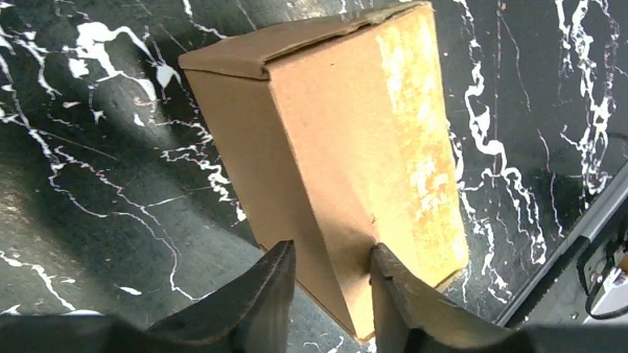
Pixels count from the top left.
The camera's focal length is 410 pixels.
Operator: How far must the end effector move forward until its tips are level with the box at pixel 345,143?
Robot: The box at pixel 345,143: 1.1 cm.
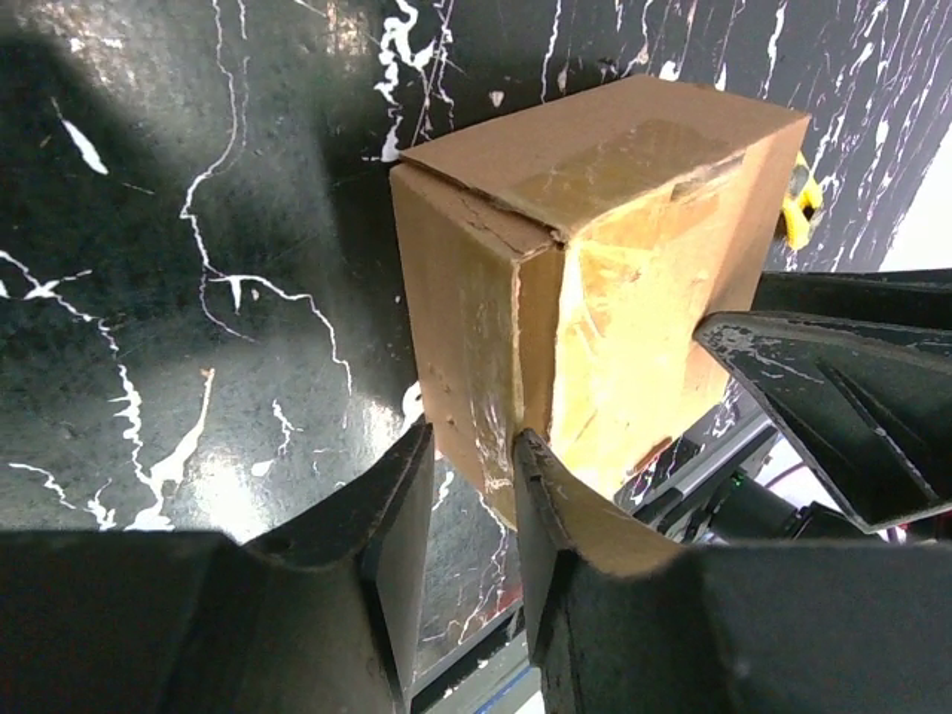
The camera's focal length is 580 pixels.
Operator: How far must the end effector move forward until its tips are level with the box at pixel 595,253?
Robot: The box at pixel 595,253: 1.4 cm.
